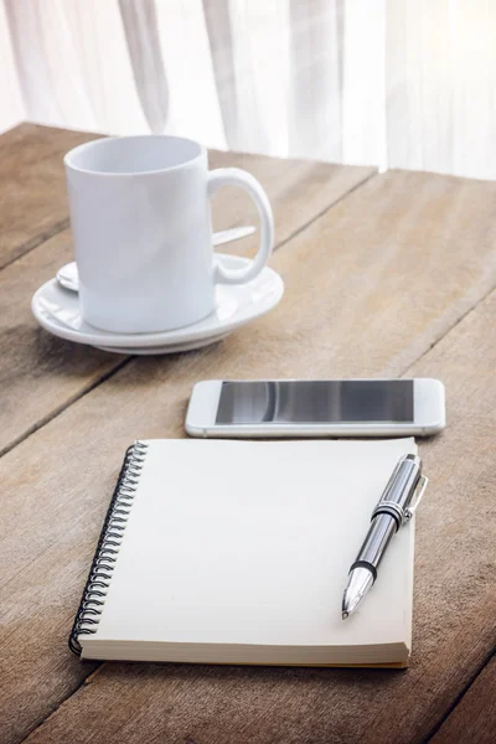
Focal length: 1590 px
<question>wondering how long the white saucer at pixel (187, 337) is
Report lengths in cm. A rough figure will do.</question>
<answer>14 cm.</answer>
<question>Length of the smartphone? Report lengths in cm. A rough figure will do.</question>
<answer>14 cm.</answer>
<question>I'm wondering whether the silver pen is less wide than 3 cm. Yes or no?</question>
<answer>Yes.</answer>
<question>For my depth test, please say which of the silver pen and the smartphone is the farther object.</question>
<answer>The smartphone.</answer>
